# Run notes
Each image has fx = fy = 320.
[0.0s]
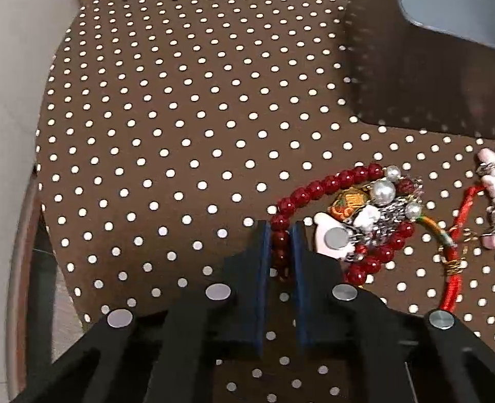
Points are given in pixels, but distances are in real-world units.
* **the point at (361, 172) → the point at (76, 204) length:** 136 millimetres
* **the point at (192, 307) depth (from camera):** 71 millimetres
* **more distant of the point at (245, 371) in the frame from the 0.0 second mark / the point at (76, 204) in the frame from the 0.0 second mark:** the point at (76, 204) in the frame from the 0.0 second mark
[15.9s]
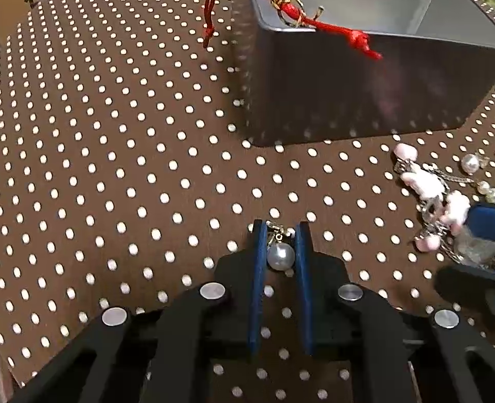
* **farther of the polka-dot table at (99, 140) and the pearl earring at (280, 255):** the polka-dot table
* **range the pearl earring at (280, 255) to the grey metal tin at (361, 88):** 79 millimetres
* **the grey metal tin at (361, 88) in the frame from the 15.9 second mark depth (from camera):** 123 millimetres
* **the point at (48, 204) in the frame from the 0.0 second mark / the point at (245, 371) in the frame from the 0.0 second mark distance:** 119 millimetres
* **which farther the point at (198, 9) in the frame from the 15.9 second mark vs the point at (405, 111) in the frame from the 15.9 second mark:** the point at (198, 9) in the frame from the 15.9 second mark
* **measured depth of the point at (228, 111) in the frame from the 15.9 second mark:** 162 millimetres
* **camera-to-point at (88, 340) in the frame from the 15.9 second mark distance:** 64 millimetres
